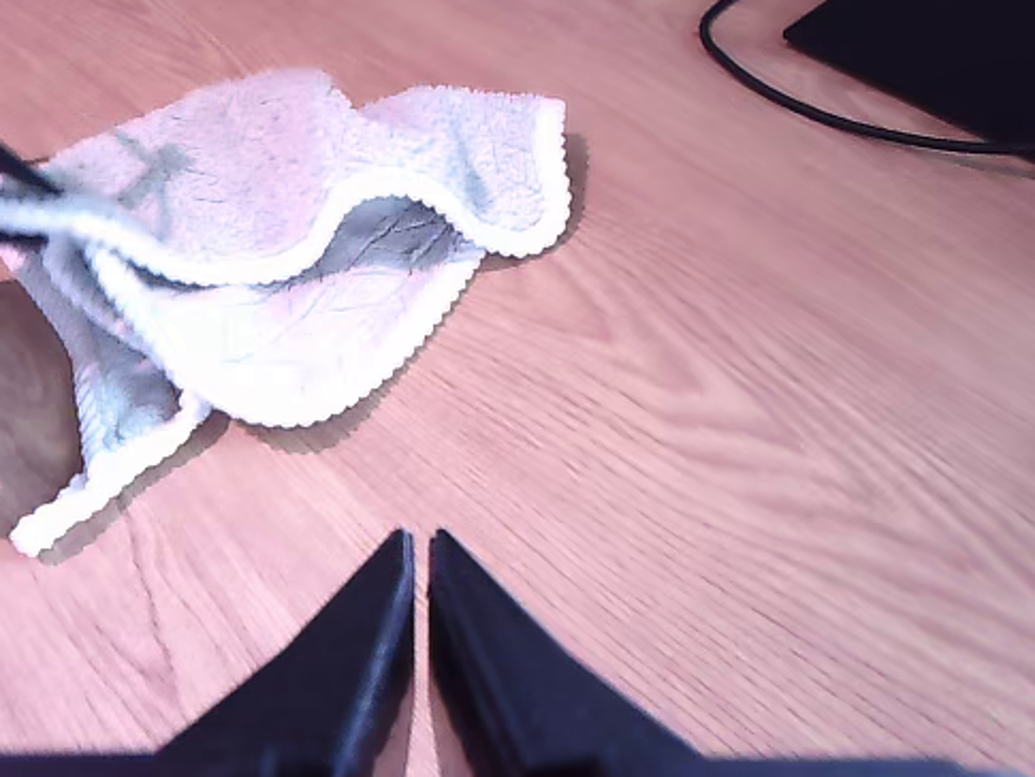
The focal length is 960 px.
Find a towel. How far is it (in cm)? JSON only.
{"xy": [259, 244], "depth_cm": 36.3}
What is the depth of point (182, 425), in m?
0.335
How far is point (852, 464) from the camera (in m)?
0.290
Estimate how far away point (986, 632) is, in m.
0.253
